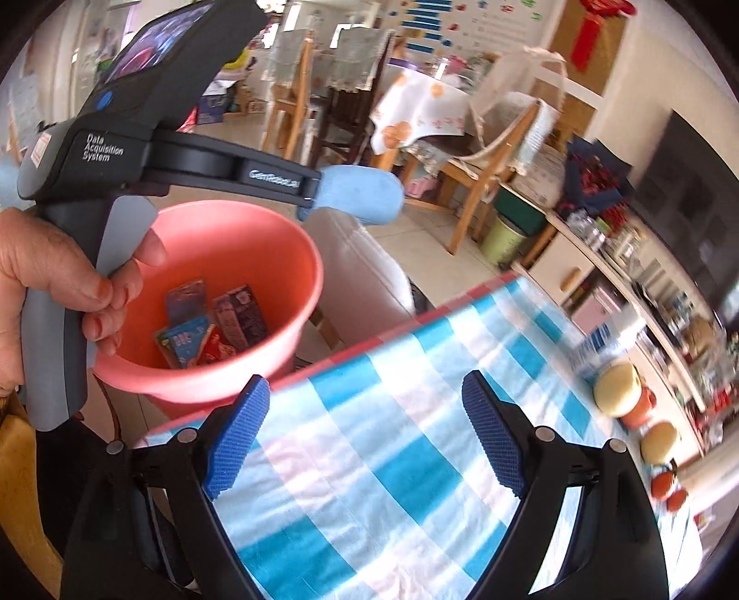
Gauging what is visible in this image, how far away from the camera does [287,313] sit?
307 millimetres

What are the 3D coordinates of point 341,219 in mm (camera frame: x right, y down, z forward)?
(-33, -114, 383)

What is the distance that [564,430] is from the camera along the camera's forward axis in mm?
252

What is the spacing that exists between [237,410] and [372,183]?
22.56 inches

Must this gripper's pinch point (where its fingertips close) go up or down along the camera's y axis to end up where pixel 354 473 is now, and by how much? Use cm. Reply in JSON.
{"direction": "down", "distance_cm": 8.5}

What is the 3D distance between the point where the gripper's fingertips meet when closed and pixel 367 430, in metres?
0.10

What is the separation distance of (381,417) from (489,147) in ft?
4.05

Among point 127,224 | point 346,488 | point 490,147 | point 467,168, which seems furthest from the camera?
point 467,168

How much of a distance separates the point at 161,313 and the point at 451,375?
13.59 inches

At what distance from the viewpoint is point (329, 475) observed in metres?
0.17

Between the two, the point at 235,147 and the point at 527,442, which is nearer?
the point at 527,442

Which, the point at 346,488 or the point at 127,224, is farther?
the point at 346,488

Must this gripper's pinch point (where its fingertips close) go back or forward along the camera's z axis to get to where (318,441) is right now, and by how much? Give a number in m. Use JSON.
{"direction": "forward", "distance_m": 0.056}

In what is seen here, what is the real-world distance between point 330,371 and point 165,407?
0.465 ft

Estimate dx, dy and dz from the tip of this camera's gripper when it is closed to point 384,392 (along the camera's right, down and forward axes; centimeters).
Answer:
(1.5, 4.0, 10.1)

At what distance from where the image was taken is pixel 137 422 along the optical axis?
38.9 cm

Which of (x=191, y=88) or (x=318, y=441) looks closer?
(x=191, y=88)

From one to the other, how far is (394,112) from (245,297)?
110.5 cm

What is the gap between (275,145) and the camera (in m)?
1.77

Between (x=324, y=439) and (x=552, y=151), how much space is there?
1.69m

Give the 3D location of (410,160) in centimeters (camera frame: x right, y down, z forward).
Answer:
(23.3, -73.0, 132.7)

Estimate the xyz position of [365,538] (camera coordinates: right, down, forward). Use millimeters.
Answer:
(0, 159, 141)

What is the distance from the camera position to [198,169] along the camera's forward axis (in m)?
0.08

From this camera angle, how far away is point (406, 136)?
1090 millimetres

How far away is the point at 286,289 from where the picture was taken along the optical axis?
296 mm

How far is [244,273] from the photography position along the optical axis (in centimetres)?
32.0

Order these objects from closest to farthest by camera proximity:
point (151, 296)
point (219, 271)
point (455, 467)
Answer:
point (455, 467), point (151, 296), point (219, 271)
